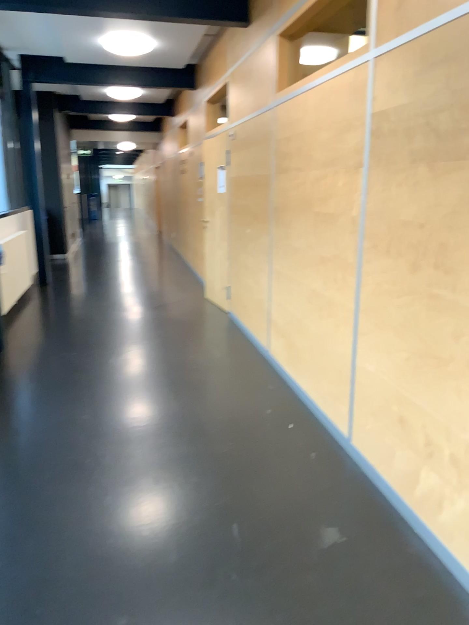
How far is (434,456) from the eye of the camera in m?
2.17

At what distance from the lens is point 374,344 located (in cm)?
254

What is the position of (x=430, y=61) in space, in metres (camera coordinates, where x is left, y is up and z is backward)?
(-0.77, 0.96, -2.02)

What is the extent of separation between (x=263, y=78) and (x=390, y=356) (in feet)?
8.26

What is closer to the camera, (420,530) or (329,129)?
(420,530)

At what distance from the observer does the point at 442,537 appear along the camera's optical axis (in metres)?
2.14

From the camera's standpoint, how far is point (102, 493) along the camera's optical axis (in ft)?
8.30

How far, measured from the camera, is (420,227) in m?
2.20

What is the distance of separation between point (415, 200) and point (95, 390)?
2.61 metres

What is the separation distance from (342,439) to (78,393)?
6.23 ft

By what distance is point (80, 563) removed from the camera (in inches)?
80.7

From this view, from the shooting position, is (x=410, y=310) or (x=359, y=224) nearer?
(x=410, y=310)

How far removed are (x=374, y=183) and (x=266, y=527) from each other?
1.64m

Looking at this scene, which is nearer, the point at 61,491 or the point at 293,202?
the point at 61,491

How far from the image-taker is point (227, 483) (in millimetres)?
2623

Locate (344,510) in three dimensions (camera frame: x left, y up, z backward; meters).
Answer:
(-0.52, -0.95, -2.41)

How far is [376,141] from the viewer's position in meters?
2.38

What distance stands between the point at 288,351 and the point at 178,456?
1126 mm

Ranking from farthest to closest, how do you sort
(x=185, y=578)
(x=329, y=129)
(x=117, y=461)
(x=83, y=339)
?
(x=83, y=339)
(x=329, y=129)
(x=117, y=461)
(x=185, y=578)

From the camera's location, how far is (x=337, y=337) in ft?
9.56

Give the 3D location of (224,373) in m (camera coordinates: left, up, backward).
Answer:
(0.07, -0.54, -4.10)

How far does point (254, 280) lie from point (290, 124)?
4.39ft

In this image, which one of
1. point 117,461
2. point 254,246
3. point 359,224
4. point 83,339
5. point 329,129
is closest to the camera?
point 359,224
